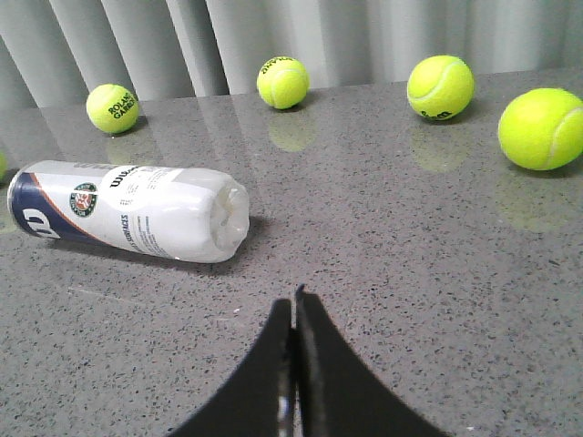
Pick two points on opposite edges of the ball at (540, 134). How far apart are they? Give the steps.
True size ≈ 6.5 cm
Edge pixels: (540, 88), (540, 169)
Size in the image = 169 − 88 = 81 px
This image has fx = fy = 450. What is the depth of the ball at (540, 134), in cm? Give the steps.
Distance = focal length × true size / size in the image = 450 × 6.5 / 81 = 36.1 cm
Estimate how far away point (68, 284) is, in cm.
37.4
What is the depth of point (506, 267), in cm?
30.1
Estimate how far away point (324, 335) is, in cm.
9.1
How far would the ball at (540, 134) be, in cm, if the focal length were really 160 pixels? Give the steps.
Distance = focal length × true size / size in the image = 160 × 6.5 / 81 = 12.8 cm
